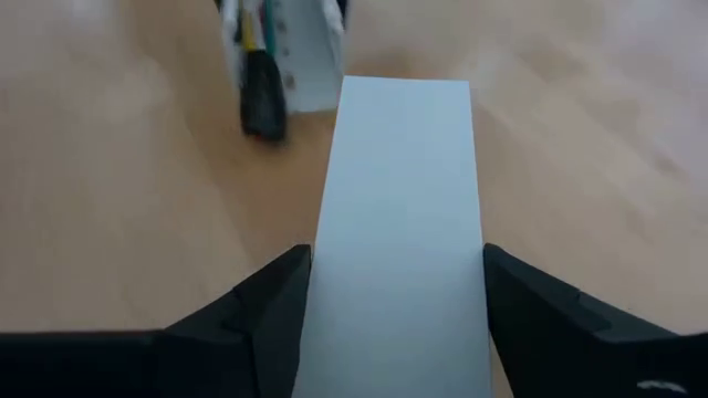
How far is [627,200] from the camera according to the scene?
140 millimetres

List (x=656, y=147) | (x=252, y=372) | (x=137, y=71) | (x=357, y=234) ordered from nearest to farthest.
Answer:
(x=252, y=372), (x=357, y=234), (x=656, y=147), (x=137, y=71)

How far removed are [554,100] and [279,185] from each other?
0.14 metres

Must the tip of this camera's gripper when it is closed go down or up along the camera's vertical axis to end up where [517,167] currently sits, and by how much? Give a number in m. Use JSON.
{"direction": "up", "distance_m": 0.032}

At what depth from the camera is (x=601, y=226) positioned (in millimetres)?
134

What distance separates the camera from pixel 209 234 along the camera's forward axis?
0.439 feet

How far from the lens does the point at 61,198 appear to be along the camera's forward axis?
5.63 inches

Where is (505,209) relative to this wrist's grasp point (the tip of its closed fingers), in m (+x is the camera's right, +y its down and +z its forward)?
(0.047, -0.015, 0.030)

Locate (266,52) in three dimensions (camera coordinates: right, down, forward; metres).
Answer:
(-0.042, -0.069, 0.168)

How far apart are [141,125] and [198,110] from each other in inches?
1.05

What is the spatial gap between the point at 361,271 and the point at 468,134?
6.1cm

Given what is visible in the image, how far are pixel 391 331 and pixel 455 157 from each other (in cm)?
5.9

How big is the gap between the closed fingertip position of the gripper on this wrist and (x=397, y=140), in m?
0.04

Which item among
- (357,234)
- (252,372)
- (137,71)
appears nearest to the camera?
(252,372)

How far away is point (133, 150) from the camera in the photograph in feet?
0.52

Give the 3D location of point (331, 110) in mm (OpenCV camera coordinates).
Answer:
(-12, -43, 174)

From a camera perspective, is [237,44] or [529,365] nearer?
[529,365]

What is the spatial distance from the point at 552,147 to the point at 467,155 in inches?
2.46

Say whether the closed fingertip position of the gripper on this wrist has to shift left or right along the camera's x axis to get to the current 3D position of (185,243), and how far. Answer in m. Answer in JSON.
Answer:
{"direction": "left", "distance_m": 0.073}

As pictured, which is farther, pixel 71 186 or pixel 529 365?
pixel 71 186

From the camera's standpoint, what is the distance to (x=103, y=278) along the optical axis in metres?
0.12

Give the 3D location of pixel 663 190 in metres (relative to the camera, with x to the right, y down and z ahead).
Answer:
(0.123, -0.004, 0.143)

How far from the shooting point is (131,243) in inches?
5.18

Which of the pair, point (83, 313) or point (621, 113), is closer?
point (83, 313)

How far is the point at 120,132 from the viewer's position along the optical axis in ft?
0.54

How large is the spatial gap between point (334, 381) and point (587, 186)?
0.12 metres

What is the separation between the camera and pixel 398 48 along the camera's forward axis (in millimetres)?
201
